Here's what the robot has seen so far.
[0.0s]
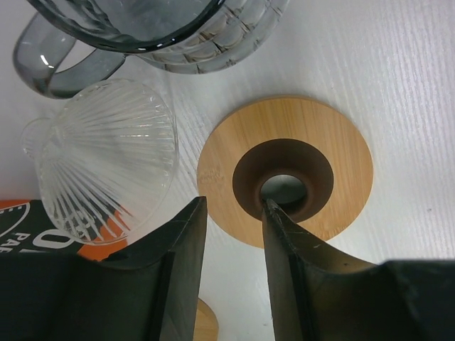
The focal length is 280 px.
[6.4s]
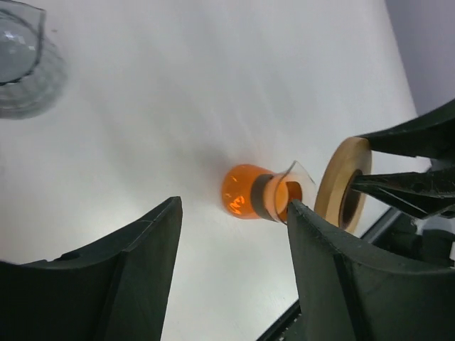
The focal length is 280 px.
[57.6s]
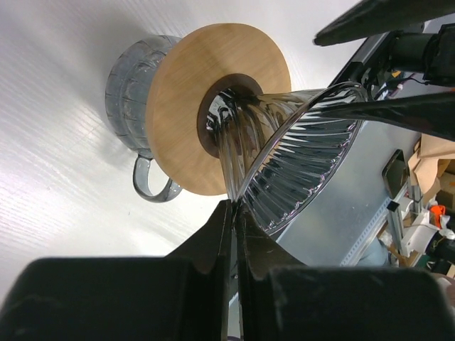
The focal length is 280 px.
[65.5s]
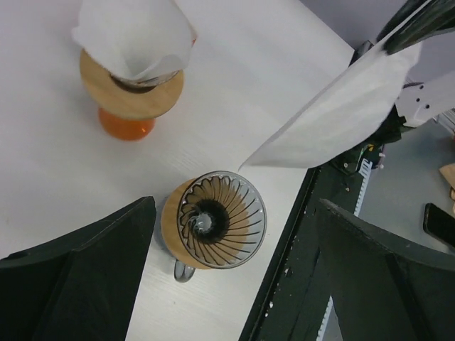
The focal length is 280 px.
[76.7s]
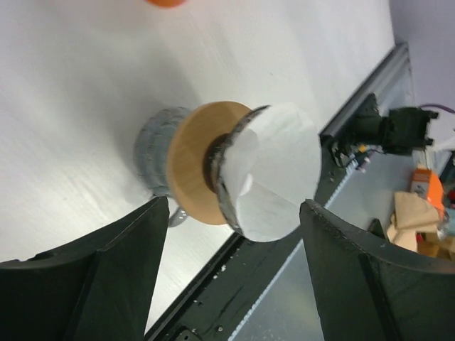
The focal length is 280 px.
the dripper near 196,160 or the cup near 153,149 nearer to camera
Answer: dripper
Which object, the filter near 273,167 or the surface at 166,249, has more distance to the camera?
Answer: surface at 166,249
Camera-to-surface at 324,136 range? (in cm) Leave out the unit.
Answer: 54.7
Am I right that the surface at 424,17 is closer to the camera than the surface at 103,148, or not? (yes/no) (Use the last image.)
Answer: No.
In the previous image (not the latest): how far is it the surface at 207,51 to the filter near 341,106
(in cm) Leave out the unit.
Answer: 46.0
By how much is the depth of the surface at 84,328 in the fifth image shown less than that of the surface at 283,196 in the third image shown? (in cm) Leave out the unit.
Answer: 12.8
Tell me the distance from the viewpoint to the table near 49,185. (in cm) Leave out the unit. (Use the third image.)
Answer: 23.5
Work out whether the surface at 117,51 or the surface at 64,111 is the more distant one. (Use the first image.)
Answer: surface at 64,111
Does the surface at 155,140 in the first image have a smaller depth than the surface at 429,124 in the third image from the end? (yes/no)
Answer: No.
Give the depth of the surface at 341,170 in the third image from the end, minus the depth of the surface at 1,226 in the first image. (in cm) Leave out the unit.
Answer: 34.5
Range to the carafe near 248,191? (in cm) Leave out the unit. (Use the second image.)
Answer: 39.0
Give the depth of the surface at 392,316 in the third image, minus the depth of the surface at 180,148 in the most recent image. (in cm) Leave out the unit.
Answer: -20.5
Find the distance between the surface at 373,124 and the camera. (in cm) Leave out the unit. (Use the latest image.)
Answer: 55.2
